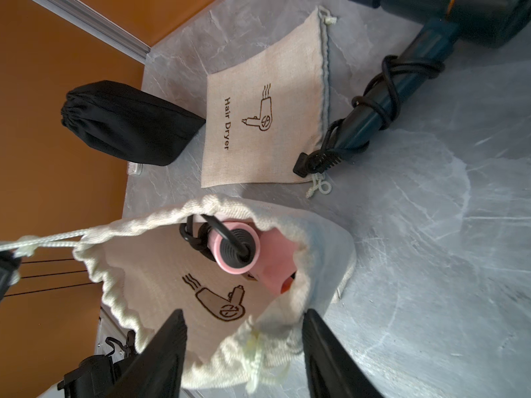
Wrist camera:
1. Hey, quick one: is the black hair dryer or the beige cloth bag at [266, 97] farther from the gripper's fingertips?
The beige cloth bag
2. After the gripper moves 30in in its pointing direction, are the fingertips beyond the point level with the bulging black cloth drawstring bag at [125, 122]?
Yes
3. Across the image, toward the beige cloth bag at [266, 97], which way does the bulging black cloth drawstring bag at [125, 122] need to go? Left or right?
Right
